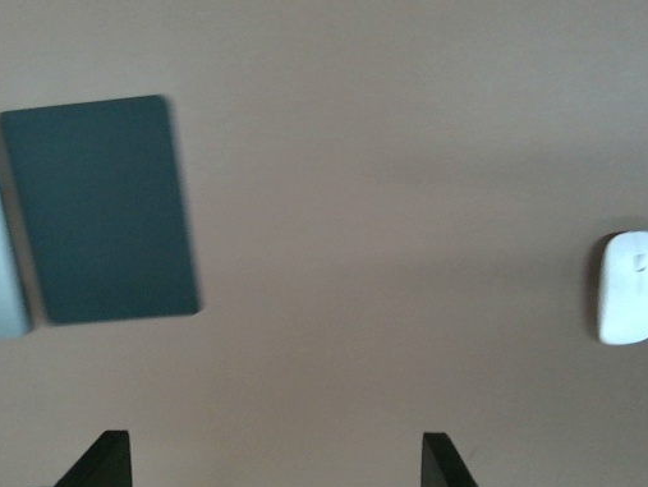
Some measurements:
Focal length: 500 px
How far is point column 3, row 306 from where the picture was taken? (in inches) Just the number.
18.5
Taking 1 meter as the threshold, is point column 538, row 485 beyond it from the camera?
no
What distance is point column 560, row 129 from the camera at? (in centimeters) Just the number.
45.6
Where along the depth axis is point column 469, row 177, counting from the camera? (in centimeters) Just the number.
46.3
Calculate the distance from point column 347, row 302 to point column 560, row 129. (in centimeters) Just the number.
24.9
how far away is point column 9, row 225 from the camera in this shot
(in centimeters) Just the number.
45.8
